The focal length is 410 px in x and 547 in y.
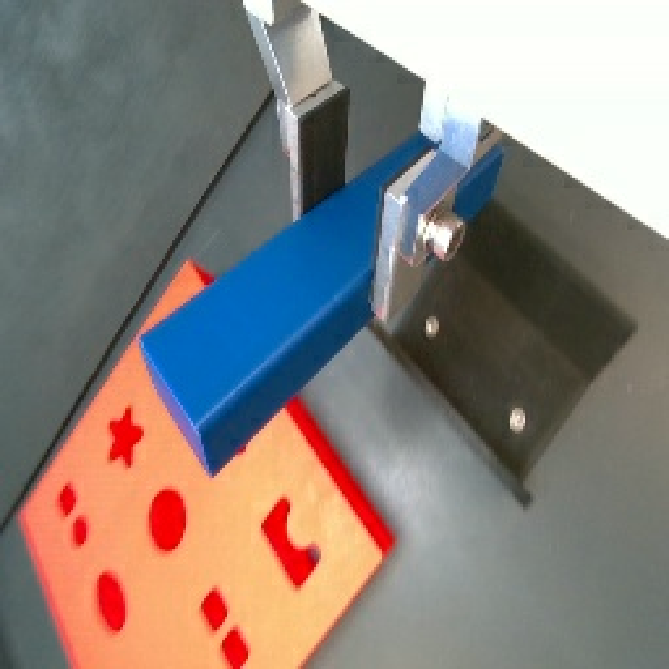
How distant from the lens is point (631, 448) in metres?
0.26

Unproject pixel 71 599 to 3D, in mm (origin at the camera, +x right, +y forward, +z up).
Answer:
(-206, 328, -159)

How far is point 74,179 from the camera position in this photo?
1.174 feet

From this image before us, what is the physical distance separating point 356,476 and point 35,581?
1.123ft

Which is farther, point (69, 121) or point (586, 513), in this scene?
point (69, 121)

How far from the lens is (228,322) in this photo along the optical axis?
0.13m

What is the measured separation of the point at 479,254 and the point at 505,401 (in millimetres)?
81

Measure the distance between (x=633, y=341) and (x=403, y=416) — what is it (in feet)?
0.52

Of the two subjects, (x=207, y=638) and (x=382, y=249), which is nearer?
(x=382, y=249)

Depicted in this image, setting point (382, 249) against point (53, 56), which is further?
point (53, 56)

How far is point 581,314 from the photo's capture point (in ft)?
0.85

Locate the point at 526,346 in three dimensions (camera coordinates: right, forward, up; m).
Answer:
(0.140, 0.284, -0.005)

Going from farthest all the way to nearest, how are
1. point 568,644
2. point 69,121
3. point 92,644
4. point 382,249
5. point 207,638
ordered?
point 69,121 → point 92,644 → point 207,638 → point 568,644 → point 382,249

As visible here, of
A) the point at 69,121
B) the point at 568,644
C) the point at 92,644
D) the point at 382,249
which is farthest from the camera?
the point at 69,121

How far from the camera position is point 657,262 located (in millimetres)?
272

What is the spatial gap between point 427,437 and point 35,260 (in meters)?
0.36

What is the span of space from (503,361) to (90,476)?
33.4 centimetres

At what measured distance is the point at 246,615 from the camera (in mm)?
279

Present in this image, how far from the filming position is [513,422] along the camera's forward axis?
0.28 meters

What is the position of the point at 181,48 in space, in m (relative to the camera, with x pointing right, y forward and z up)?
(-0.126, 0.354, 0.189)

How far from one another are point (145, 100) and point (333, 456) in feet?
0.92

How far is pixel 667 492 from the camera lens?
253 mm

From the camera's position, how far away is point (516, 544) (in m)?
0.28
